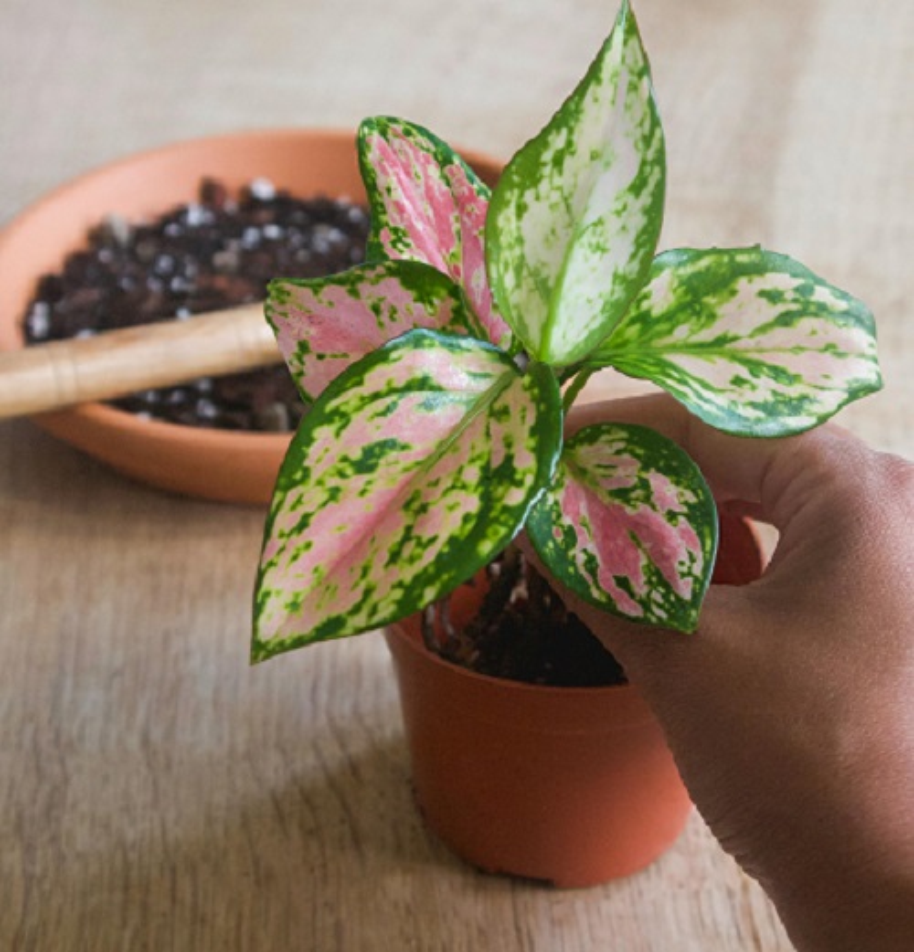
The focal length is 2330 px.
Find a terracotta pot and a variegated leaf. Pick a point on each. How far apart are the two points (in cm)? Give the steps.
Terracotta pot: at (543, 762), depth ≈ 60.6 cm
Variegated leaf: at (403, 485), depth ≈ 48.6 cm
Offset across the image ≈ 8.0 cm
Depth offset = 60.6 − 48.6 = 12.0 cm
Straight-line distance = √(offset across the image² + depth offset²) = √(8.0² + 12.0²) = 14.4 cm
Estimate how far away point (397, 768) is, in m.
0.687
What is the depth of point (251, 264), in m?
0.858
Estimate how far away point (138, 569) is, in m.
0.758
